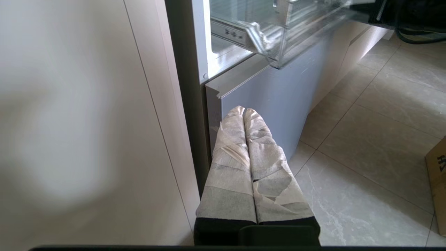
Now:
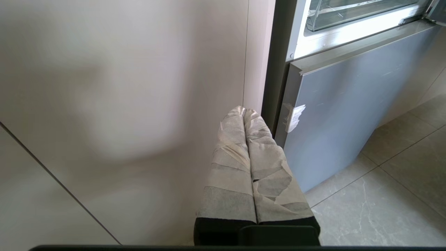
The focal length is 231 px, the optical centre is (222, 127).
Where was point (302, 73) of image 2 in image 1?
[220, 95]
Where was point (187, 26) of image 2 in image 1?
[46, 76]
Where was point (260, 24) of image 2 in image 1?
[155, 51]
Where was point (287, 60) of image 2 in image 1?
[201, 81]
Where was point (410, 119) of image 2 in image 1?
[331, 98]
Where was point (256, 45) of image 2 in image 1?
[159, 74]
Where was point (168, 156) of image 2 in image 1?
[82, 228]
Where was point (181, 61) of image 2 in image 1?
[54, 120]
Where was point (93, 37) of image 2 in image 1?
out of view
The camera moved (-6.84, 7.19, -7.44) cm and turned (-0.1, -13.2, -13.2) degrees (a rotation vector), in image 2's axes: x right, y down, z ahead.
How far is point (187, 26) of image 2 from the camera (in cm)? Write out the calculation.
Same point in image 1: (46, 76)
Lens distortion: small
Without the rotation = (46, 76) rotated by (0.1, 13.2, 13.2) degrees = (132, 53)
Parallax in x = 132 - 187 = -55 px
Pixels from centre = 132 - 222 = -90 px
Depth = (focal length × move right - pixels from centre × move ahead) / parallax = (231 × (-6.84) - (-90) × (-7.44)) / (-55) = (-1580.04 - 669.6) / (-55) = -2249.64 / (-55) = 40.9 cm
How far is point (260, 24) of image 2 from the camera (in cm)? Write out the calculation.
Same point in image 1: (155, 51)
Lens distortion: small
Without the rotation = (155, 51) rotated by (0.1, 13.2, 13.2) degrees = (228, 46)
Parallax in x = 228 - 260 = -32 px
Pixels from centre = 228 - 222 = 6 px
Depth = (focal length × move right - pixels from centre × move ahead) / parallax = (231 × (-6.84) - 6 × (-7.44)) / (-32) = (-1580.04 - (-44.64)) / (-32) = -1535.4 / (-32) = 48.0 cm
